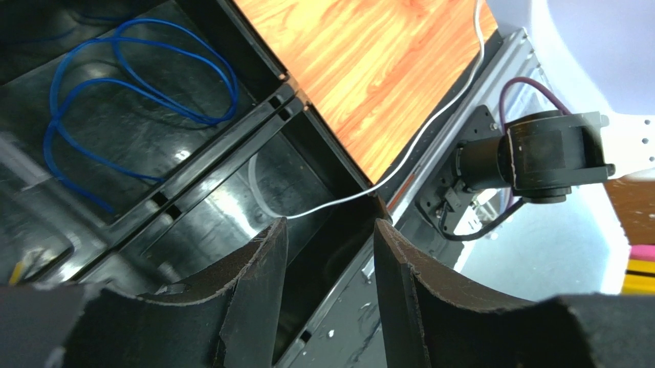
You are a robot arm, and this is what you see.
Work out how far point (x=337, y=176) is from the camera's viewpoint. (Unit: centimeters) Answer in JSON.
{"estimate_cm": 29.6}

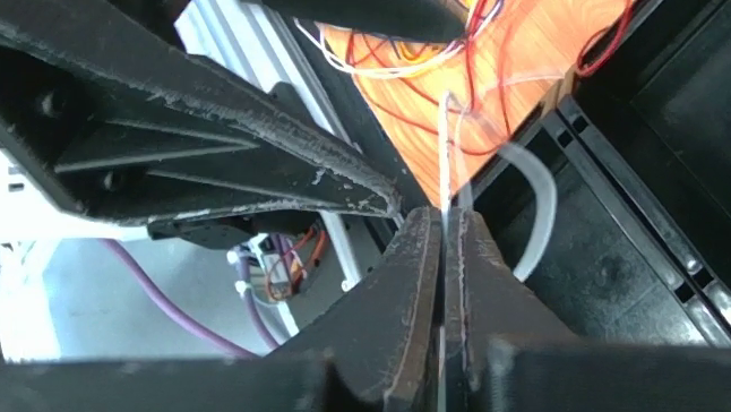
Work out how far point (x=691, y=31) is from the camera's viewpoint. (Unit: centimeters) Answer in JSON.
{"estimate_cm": 36.3}

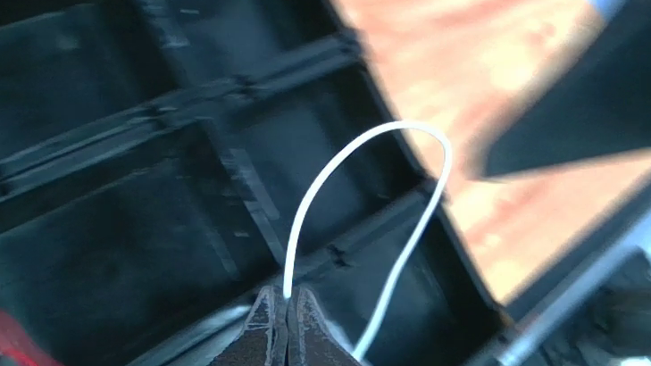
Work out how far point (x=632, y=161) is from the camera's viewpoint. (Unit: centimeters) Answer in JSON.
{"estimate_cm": 70.1}

